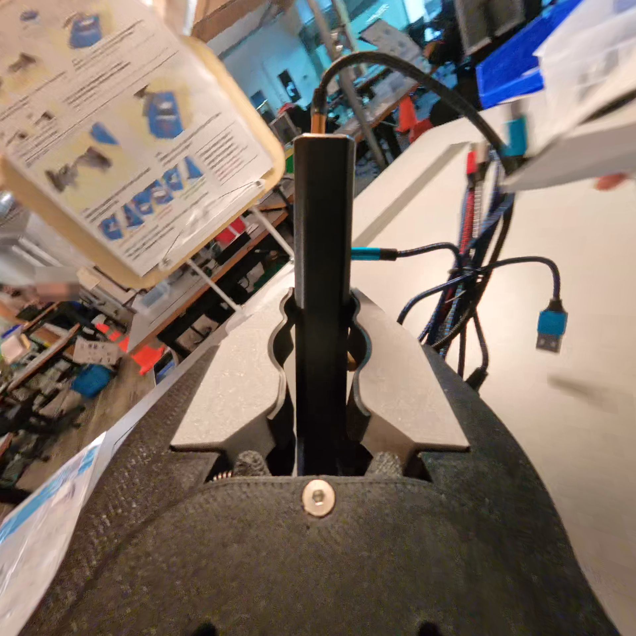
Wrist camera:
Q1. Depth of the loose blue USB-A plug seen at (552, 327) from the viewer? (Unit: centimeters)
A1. 16.8 cm.

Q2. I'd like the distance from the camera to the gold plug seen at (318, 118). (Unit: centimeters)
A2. 11.5 cm.

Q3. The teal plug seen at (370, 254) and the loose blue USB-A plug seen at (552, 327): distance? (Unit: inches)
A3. 5.4 in.

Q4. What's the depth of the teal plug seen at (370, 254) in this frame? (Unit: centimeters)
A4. 12.0 cm.

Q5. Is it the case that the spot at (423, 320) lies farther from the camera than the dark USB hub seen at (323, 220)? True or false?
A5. True.

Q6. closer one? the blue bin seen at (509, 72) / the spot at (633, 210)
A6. The spot at (633, 210).

